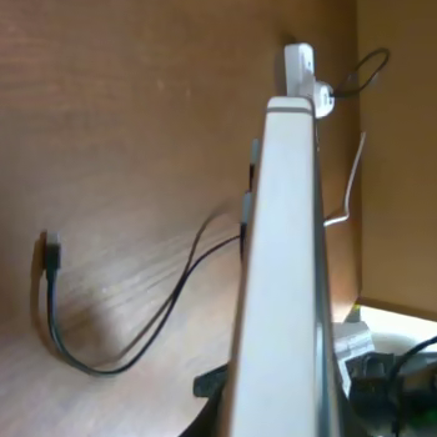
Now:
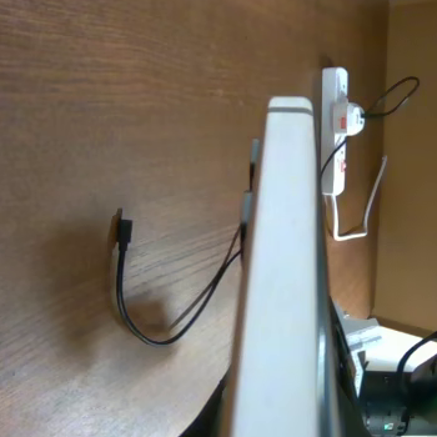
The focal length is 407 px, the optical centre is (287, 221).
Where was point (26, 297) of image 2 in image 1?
out of view
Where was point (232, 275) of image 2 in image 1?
[198, 282]
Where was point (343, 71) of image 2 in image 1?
[308, 48]
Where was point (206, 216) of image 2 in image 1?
[157, 224]
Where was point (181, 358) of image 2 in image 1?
[143, 380]
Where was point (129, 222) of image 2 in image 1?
[56, 247]
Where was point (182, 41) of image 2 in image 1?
[104, 30]
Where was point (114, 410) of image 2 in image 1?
out of view
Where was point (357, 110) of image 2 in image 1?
[325, 89]
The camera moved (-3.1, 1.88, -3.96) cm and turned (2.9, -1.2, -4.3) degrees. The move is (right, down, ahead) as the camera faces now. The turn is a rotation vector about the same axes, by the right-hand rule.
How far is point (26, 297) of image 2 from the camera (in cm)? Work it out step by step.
Match in image 1: out of view, so can't triangulate
Depth by eye ≈ 26.3 cm
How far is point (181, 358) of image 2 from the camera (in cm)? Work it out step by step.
Match in image 1: (143, 380)
Lens distortion: small
Without the rotation = (143, 380) rotated by (-2.9, 1.2, 4.3) degrees = (137, 392)
Parallax in x = 137 - 181 = -44 px
Pixels from centre = 137 - 287 = -150 px
Depth = (focal length · move right - pixels from centre · move ahead) / parallax = (407 · (-3.1) - (-150) · (-3.96)) / (-44) = (-1261.7 - 594) / (-44) = -1855.7 / (-44) = 42.2 cm
